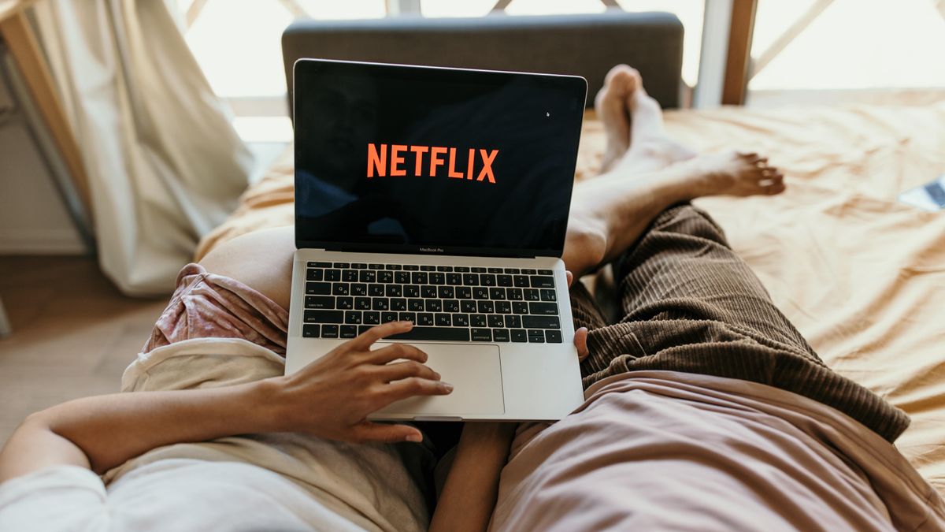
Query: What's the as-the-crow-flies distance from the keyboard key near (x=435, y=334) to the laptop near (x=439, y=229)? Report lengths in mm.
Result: around 124 mm
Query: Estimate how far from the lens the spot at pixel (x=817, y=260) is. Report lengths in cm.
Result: around 134.4 cm
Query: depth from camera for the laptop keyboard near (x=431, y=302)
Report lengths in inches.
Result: around 41.6 in
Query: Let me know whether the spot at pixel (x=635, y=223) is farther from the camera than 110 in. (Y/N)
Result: N
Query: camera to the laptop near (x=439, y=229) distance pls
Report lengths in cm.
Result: around 109.1 cm
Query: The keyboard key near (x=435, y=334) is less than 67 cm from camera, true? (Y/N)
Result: N
